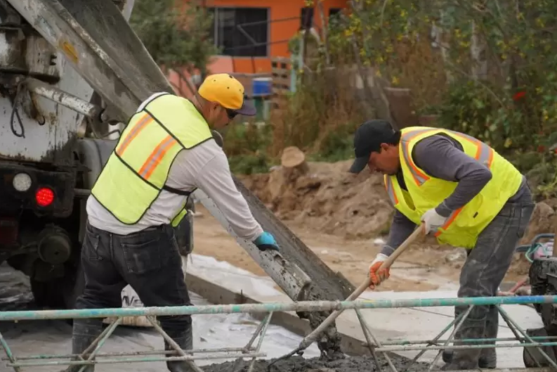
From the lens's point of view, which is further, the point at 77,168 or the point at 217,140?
the point at 77,168

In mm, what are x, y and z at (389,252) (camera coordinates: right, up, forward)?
(584, -347, 11499)

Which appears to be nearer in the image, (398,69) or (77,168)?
(77,168)

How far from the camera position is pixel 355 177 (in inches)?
1099

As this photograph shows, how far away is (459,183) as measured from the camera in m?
10.2

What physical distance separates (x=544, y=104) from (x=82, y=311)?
14786 mm

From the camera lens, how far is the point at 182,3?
3888 cm

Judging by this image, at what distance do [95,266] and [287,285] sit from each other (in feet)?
3.80

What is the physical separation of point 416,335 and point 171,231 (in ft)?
12.9

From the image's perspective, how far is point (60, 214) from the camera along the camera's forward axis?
13.1 m

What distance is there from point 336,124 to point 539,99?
8019 millimetres

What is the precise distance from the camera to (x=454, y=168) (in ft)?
33.6

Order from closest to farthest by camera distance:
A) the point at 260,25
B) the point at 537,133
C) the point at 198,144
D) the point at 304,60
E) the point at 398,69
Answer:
1. the point at 198,144
2. the point at 537,133
3. the point at 398,69
4. the point at 304,60
5. the point at 260,25

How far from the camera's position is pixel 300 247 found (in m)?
12.5

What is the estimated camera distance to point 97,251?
10446 millimetres

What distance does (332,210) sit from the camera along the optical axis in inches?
1073

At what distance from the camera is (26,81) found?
13.0 m

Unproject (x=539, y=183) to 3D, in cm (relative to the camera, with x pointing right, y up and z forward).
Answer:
(274, 2, 2294)

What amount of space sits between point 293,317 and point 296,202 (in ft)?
44.2

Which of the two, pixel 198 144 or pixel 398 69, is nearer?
pixel 198 144

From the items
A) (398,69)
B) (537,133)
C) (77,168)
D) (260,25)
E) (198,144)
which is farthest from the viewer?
(260,25)

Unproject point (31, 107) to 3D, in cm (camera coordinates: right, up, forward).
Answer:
(-148, 47, 1310)

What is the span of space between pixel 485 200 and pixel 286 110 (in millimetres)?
23311
